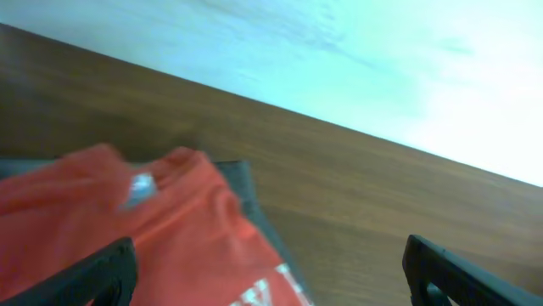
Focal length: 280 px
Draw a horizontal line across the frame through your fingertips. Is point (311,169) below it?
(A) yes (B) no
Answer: B
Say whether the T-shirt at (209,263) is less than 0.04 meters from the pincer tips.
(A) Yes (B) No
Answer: B
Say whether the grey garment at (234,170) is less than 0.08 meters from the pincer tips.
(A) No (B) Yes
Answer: A
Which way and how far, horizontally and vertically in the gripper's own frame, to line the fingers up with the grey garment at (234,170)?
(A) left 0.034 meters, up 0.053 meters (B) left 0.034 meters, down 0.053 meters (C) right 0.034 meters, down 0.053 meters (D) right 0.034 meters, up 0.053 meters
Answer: B
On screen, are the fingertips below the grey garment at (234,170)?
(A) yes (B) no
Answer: A
